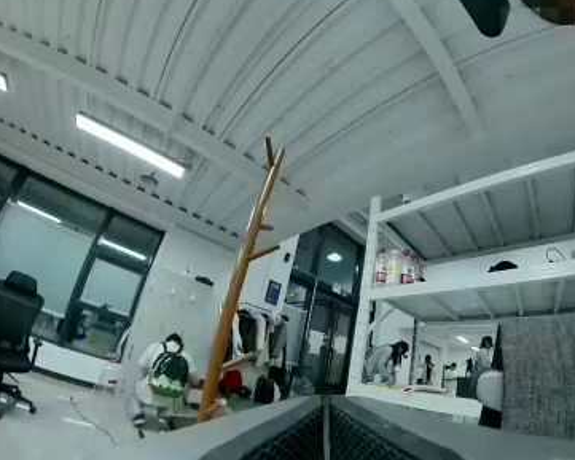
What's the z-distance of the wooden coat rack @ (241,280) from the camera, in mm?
About 598mm.
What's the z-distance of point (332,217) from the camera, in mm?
About 2905mm.
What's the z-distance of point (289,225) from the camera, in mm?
About 3319mm.
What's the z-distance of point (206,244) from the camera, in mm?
About 4015mm.
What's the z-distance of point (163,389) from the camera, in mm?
About 1874mm.
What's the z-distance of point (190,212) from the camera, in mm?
About 3959mm.
